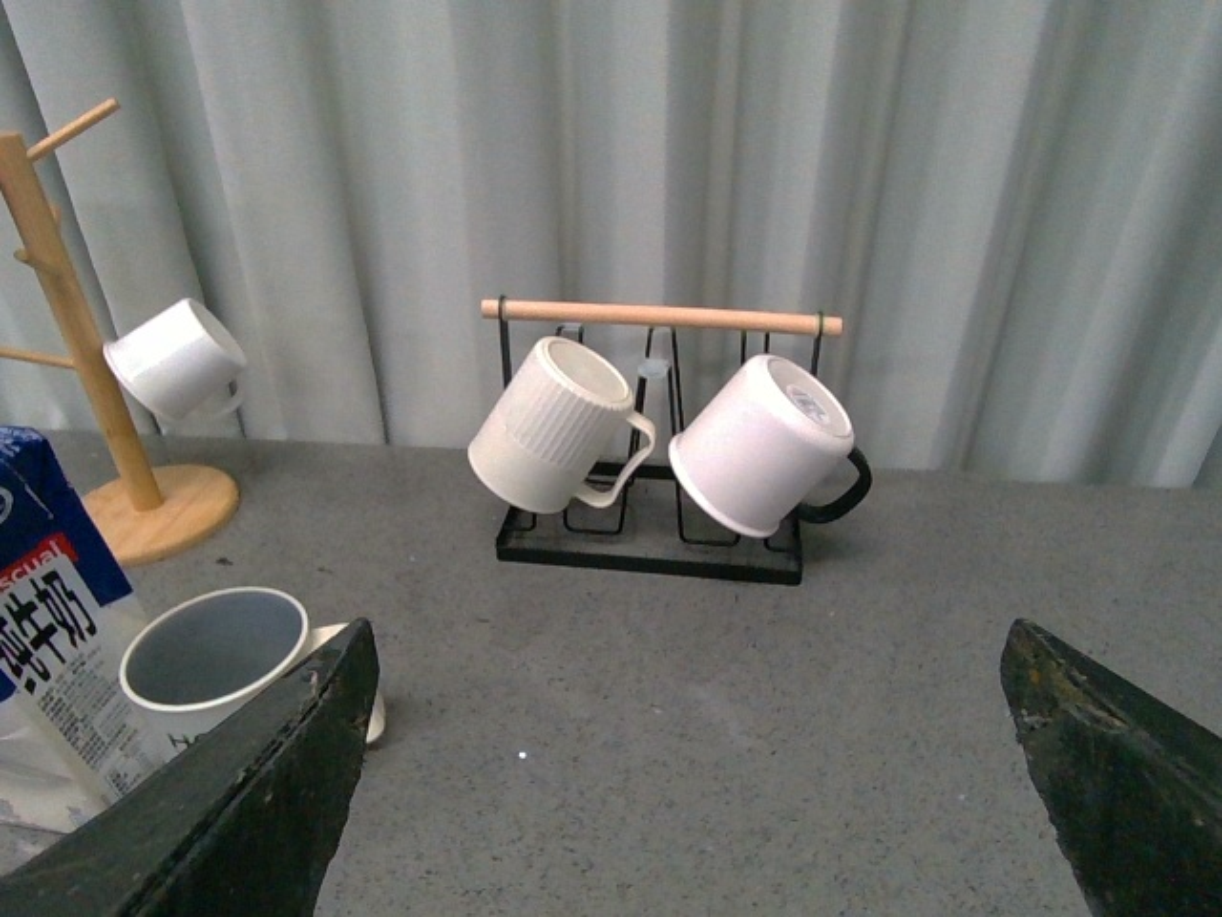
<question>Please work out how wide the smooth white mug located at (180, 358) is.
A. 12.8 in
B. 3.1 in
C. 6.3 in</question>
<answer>B. 3.1 in</answer>
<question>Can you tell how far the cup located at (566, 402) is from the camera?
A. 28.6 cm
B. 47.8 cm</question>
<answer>B. 47.8 cm</answer>
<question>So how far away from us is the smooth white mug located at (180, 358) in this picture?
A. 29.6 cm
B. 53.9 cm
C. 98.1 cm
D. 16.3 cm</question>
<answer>B. 53.9 cm</answer>
